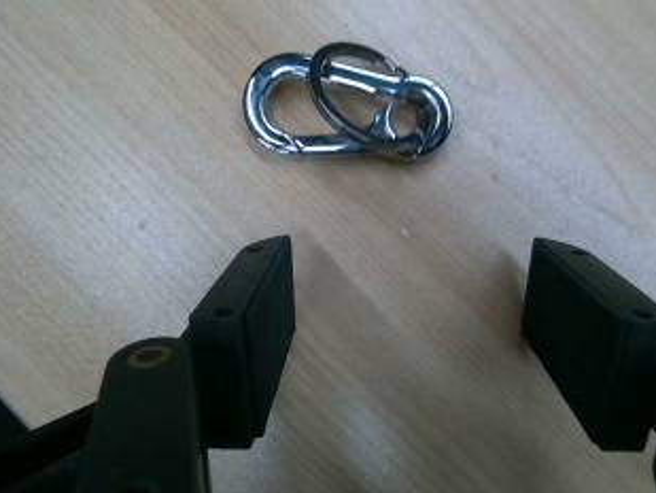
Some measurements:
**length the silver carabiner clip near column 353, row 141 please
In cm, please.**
about 4.8 centimetres

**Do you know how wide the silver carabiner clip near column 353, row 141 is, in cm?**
about 2.7 centimetres

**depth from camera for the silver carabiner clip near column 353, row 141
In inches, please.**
about 4.2 inches

